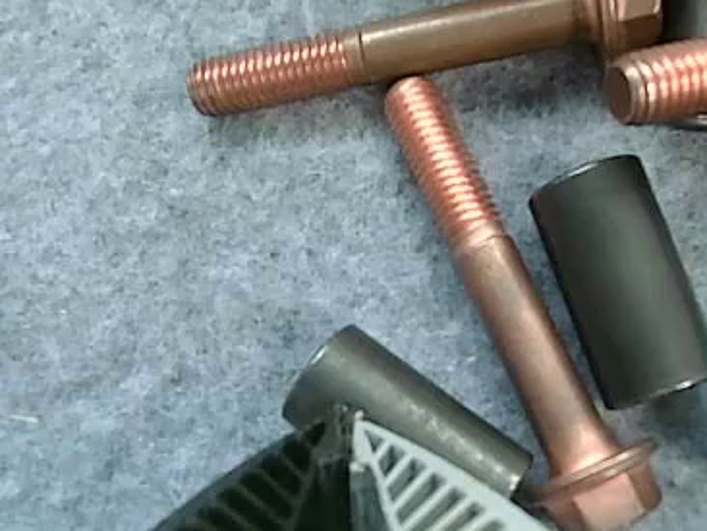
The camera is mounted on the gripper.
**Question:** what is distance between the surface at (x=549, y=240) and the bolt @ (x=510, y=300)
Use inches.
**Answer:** 0.4 in

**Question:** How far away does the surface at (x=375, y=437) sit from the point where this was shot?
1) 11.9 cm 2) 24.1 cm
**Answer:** 1

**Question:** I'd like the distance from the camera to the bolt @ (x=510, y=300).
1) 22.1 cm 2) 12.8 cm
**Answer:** 2

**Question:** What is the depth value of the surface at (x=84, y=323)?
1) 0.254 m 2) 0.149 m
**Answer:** 2

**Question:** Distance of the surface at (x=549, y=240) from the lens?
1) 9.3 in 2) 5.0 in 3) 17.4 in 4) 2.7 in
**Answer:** 2

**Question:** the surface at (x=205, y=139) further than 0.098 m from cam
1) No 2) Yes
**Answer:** 2

